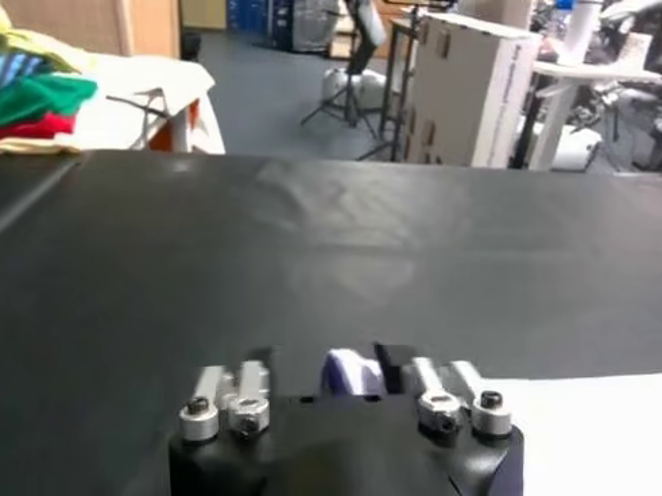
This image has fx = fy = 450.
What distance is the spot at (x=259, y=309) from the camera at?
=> 311mm
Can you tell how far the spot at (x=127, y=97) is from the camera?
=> 714mm
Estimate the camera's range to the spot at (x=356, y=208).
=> 450mm
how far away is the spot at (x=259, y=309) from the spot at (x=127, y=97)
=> 574mm
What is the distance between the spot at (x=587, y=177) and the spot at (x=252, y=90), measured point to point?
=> 3783mm
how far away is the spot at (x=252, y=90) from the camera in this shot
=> 3958mm
